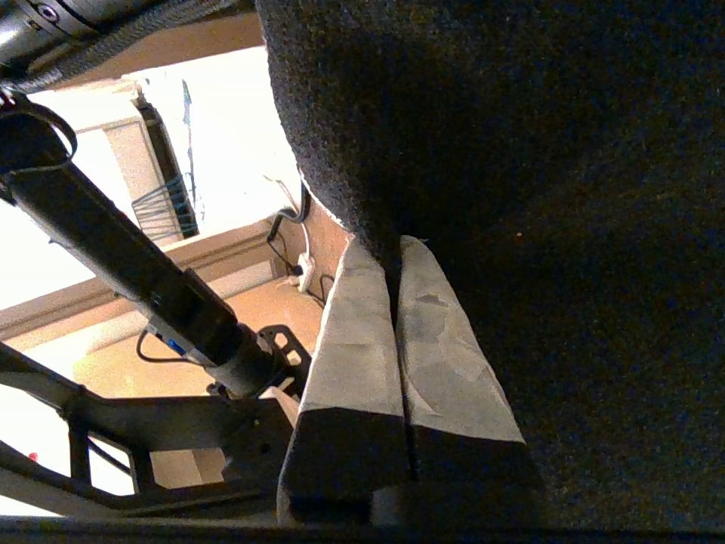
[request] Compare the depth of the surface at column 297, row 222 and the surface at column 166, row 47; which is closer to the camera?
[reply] the surface at column 166, row 47
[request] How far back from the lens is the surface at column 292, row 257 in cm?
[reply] 157.3 cm
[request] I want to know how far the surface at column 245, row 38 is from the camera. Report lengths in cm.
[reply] 66.4 cm
